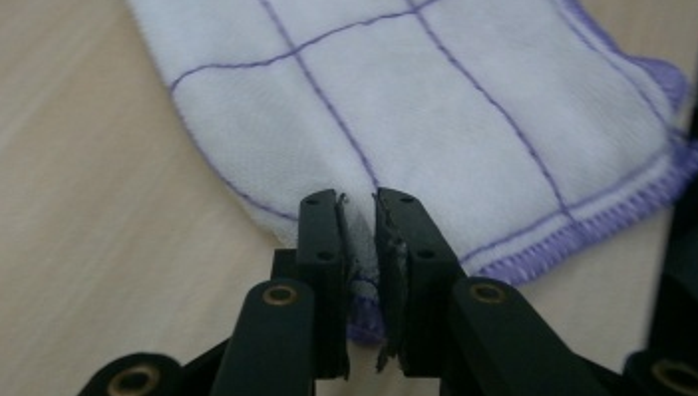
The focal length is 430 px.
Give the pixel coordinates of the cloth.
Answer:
[438, 84]

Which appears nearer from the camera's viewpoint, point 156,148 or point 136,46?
point 156,148

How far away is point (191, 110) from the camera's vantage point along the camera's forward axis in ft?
0.374

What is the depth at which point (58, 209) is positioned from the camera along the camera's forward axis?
125mm

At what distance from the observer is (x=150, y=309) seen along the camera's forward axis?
0.114m

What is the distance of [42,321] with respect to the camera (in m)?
0.111

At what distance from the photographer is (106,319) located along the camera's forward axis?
0.368ft

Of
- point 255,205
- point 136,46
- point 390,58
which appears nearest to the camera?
point 255,205

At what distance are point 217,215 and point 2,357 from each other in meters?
0.067

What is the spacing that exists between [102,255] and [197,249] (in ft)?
0.091

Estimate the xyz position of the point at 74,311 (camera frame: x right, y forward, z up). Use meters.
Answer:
(-0.075, 0.112, -0.031)

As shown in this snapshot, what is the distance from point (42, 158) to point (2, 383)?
0.067 meters

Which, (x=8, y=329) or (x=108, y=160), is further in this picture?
(x=108, y=160)

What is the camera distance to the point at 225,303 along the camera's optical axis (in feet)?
0.364

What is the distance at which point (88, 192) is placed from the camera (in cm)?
12.8

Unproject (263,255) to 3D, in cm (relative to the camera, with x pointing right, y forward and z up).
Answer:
(-2.1, 10.6, -1.4)

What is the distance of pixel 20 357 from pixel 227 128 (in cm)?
8.1

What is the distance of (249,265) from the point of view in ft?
0.346
